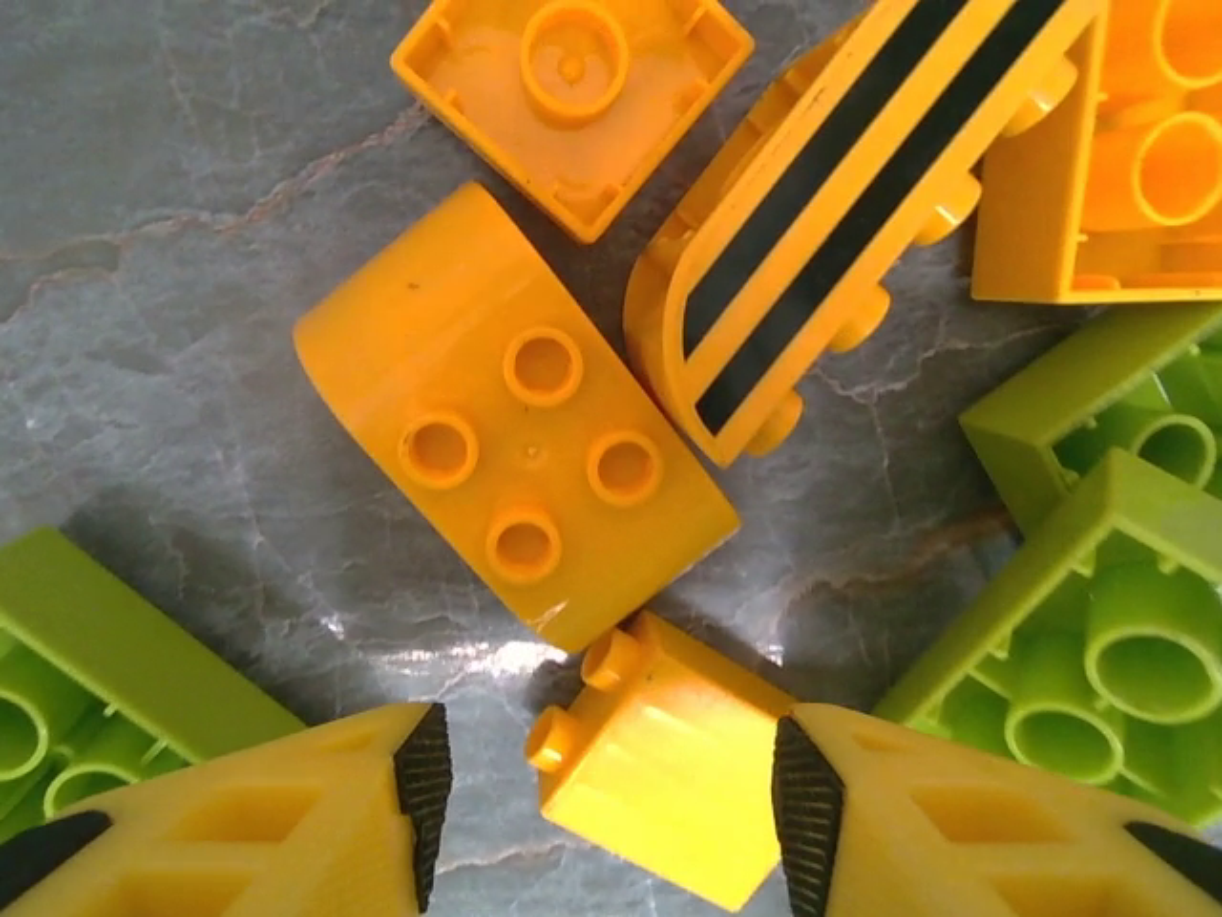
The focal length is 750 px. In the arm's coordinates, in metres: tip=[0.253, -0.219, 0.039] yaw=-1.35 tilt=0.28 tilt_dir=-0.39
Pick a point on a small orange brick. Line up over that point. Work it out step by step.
Small orange brick: pixel (659, 767)
Where the gripper would land: (593, 672)
Gap right in the image ≈ 0.009 m
Gap up in the image ≈ -0.015 m
Image right, in the arm's axes = (cos(yaw), sin(yaw)) = (cos(-1.35), sin(-1.35)) = (0.219, -0.976)
Image up, in the arm's axes = (-sin(yaw), cos(yaw)) = (0.976, 0.219)
Move = gap right × image right + gap up × image up = 0.009 × (0.219, -0.976) + (-0.015) × (0.976, 0.219) = (-0.013, -0.012) m
Target = tip + move = (0.253, -0.219) + (-0.013, -0.012) = (0.240, -0.231) m
Length of the move = √((-0.013)² + (-0.012)²) = 0.018 m
Lined up before the move (within 0.02 m)? 0.018 < 0.02, so yes
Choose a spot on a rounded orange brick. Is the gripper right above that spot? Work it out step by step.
Rounded orange brick: pixel (506, 469)
Where the gripper would land: (593, 672)
Gap right in the image ≈ -0.011 m
Gap up in the image ≈ 0.033 m
Image right, in the arm's axes = (cos(yaw), sin(yaw)) = (cos(-1.35), sin(-1.35)) = (0.219, -0.976)
Image up, in the arm's axes = (-sin(yaw), cos(yaw)) = (0.976, 0.219)
Move = gap right × image right + gap up × image up = -0.011 × (0.219, -0.976) + 0.033 × (0.976, 0.219) = (0.030, 0.018) m
Target = tip + move = (0.253, -0.219) + (0.030, 0.018) = (0.283, -0.201) m
Length of the move = √(0.030² + 0.018²) = 0.035 m
Lined up (within 0.02 m)? 0.035 ≥ 0.02, so no
